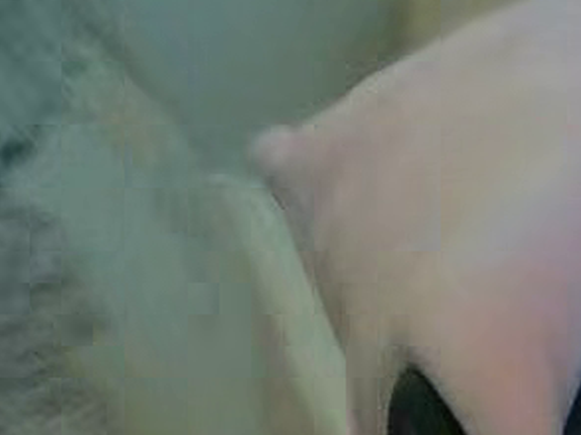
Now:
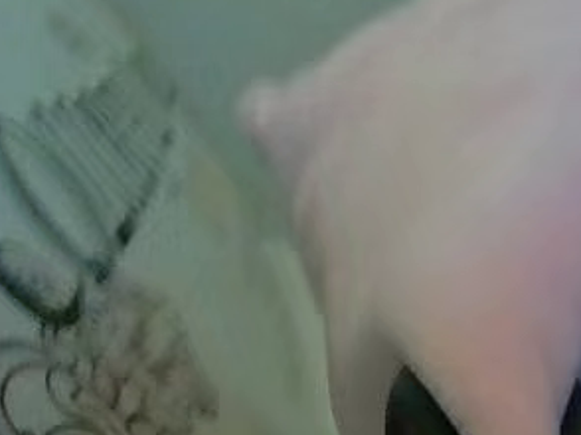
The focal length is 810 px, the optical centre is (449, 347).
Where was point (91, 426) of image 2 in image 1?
moved
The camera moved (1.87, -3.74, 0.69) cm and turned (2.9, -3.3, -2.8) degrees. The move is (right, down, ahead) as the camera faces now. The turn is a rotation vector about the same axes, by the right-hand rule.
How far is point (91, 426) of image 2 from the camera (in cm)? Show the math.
Same point in image 1: it moved, so can't triangulate
Depth ≈ 22.4 cm
